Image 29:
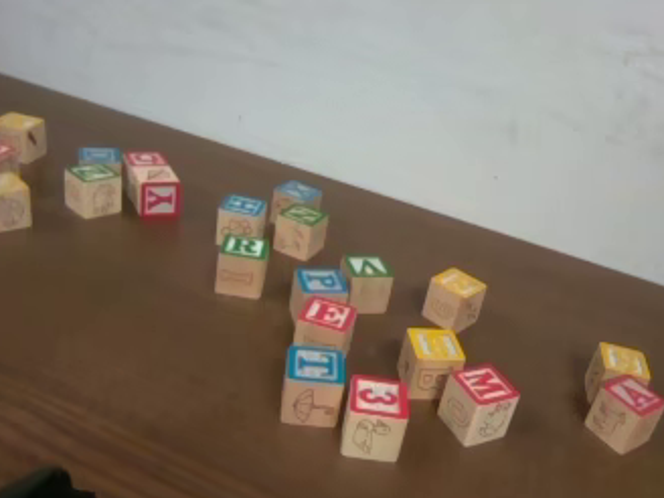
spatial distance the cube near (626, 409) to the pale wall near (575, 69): 30.6 centimetres
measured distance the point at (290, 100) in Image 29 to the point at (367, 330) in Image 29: 29.8 centimetres
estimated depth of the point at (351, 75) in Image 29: 62.0 centimetres
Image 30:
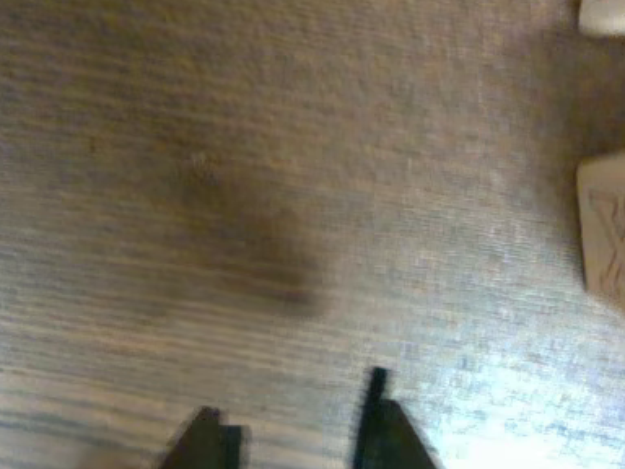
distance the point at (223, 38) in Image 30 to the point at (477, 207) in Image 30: 6.2 centimetres
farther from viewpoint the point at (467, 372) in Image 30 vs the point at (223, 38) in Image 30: the point at (467, 372) in Image 30
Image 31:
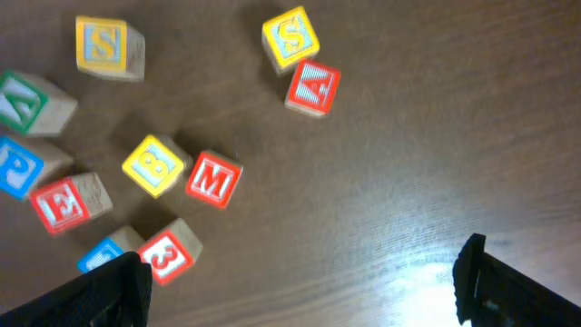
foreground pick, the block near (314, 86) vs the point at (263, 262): the block near (314, 86)
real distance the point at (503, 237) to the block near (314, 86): 21.7 centimetres
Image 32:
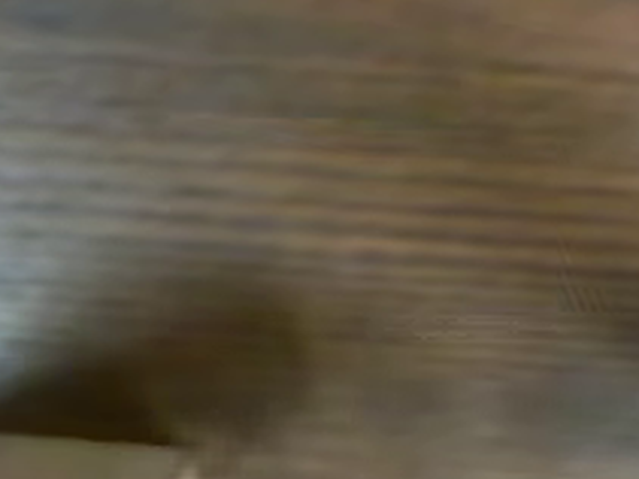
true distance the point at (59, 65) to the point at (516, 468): 6.2 centimetres
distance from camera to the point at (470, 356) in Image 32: 10.2 centimetres
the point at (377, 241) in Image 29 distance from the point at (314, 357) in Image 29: 22.3 centimetres
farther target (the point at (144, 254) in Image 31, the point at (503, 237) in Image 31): the point at (503, 237) in Image 31
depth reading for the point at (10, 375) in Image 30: 11.6 centimetres
